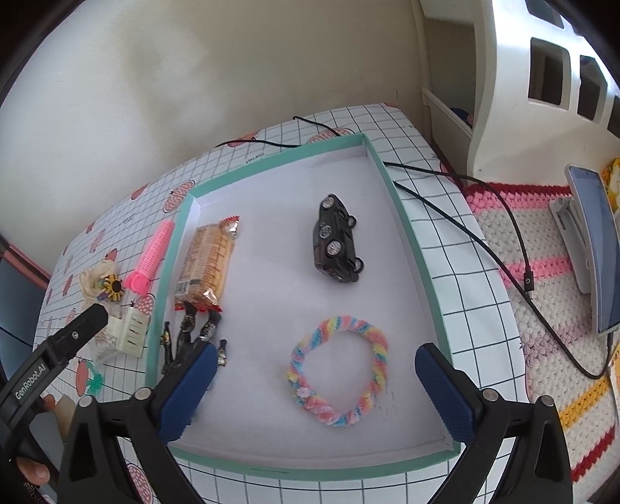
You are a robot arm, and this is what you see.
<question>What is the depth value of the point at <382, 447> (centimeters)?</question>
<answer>I'd estimate 12.0 cm.</answer>
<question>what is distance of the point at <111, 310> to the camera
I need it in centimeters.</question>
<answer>The depth is 23.0 cm.</answer>
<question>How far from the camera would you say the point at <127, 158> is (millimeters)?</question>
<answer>The camera is 421 mm from the point at <127, 158>.</answer>
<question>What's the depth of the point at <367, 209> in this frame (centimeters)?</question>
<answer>About 20.9 cm from the camera.</answer>
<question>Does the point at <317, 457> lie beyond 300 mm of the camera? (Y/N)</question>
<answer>N</answer>
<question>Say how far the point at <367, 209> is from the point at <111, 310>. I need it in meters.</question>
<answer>It's about 0.338 m.</answer>
